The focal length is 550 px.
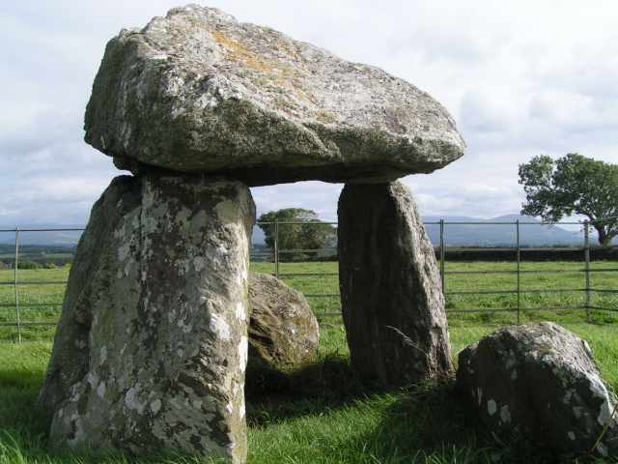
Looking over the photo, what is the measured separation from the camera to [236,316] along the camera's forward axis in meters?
3.51

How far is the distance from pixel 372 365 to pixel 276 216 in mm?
30094

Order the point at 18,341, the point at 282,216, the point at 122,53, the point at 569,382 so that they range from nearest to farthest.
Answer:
the point at 569,382 < the point at 122,53 < the point at 18,341 < the point at 282,216

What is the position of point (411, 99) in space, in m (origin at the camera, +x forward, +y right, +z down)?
(4.41, 0.83, -1.07)

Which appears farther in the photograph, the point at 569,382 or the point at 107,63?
the point at 107,63

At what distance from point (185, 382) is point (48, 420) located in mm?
1417

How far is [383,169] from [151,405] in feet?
7.94

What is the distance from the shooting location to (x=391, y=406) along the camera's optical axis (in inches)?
172

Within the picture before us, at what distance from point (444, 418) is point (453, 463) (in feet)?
2.80

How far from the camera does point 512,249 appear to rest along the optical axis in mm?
10352

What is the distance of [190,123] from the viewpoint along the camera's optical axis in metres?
3.29

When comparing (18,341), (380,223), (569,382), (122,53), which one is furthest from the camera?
(18,341)

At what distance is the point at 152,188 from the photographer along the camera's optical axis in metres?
3.83

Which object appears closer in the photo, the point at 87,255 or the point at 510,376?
the point at 510,376

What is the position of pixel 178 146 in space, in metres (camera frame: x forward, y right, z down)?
(3.35, -0.80, -0.52)

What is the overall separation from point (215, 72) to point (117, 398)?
2.18m

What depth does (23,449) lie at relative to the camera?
3.37m

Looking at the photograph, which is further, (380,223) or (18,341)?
(18,341)

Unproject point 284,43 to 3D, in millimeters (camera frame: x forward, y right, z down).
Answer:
(4840, -218, -1660)

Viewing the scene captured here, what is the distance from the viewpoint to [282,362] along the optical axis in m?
5.62

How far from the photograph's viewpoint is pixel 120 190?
4.34 metres

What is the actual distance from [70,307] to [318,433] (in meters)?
2.13

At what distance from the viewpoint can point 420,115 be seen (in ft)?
13.9
